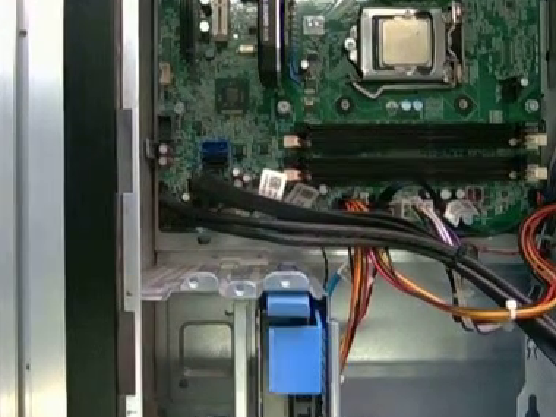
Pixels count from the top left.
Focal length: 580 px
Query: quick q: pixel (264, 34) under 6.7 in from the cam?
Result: no
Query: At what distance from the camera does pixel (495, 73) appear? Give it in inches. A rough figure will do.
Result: 15 in
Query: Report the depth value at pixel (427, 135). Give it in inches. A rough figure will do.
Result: 14 in
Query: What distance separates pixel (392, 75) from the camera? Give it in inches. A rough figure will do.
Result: 14 in
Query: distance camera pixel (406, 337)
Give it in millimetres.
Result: 383 mm
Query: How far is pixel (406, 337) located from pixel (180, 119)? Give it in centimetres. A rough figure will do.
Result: 20 cm
